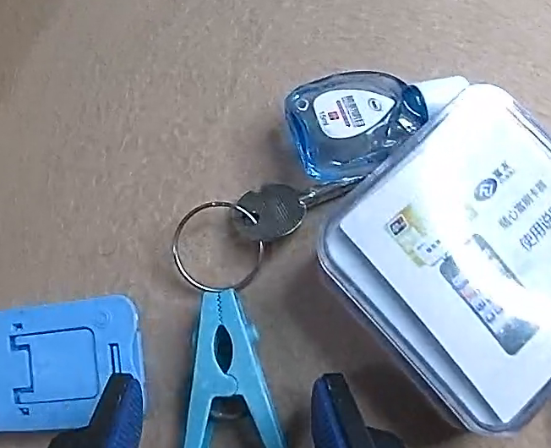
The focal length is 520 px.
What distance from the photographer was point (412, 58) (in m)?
0.163

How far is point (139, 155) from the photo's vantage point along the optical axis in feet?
0.518

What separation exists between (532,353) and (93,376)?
4.50 inches

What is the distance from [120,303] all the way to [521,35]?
0.532 feet

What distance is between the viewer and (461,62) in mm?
161

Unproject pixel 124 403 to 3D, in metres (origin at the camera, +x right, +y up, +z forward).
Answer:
(-0.032, -0.038, 0.104)

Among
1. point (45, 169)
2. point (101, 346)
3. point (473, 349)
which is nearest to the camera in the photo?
point (473, 349)

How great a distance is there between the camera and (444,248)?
0.391 feet

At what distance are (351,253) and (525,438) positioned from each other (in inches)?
2.95

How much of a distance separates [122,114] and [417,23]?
10.5cm

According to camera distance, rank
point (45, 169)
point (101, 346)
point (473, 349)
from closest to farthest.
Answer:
point (473, 349) < point (101, 346) < point (45, 169)

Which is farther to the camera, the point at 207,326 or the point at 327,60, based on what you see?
the point at 327,60

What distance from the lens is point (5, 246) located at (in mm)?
152

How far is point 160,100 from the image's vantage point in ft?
0.537

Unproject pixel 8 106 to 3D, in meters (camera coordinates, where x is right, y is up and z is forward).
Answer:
(-0.095, 0.044, 0.168)

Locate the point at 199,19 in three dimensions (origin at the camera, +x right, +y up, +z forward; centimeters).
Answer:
(-2.5, 7.3, 17.3)

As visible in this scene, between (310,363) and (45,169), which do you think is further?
(45,169)

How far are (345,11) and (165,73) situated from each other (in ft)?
0.215

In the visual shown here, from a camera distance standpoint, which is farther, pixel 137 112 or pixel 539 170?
pixel 137 112

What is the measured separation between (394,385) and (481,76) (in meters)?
0.102

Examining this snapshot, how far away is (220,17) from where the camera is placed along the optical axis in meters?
0.172

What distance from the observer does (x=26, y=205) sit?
0.156m

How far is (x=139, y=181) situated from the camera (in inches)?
6.12
